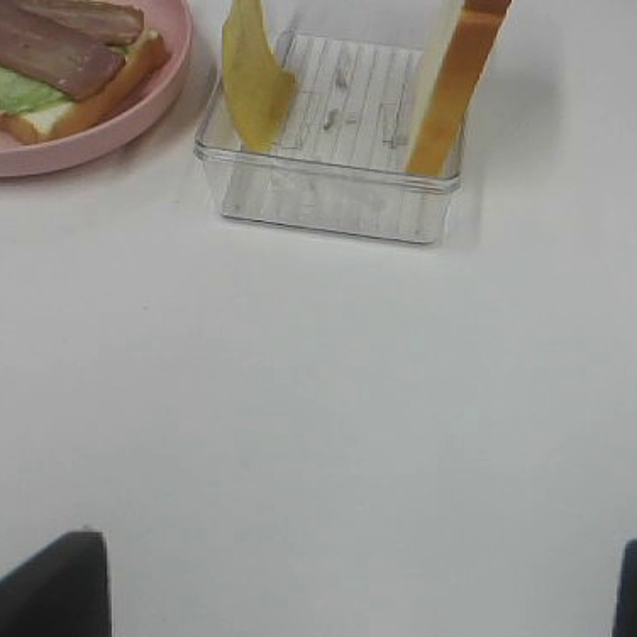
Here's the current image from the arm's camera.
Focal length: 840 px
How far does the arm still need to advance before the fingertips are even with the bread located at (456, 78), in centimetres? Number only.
33.5
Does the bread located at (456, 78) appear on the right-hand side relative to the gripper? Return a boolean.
true
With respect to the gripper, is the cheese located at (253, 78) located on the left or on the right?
left
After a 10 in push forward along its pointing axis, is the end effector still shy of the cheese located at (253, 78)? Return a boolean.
true
